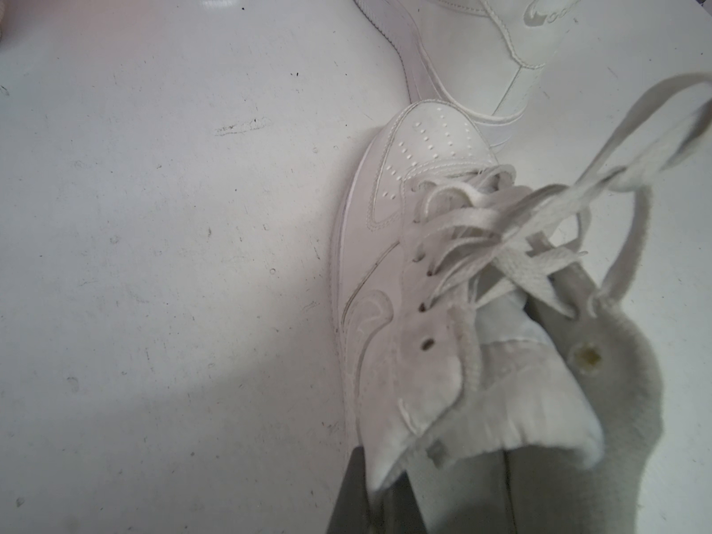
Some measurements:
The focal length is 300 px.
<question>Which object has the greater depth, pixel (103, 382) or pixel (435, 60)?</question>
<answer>Pixel (435, 60)</answer>
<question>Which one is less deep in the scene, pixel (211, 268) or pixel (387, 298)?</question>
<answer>Pixel (387, 298)</answer>
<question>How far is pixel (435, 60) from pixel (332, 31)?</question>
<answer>~118 mm</answer>
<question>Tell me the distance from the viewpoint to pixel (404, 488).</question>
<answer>~67 mm</answer>
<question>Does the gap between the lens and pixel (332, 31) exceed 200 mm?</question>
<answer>Yes</answer>
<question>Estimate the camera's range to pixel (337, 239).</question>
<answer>~191 mm</answer>
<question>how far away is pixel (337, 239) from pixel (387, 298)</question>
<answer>~81 mm</answer>
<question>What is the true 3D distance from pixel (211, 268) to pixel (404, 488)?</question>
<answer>~161 mm</answer>
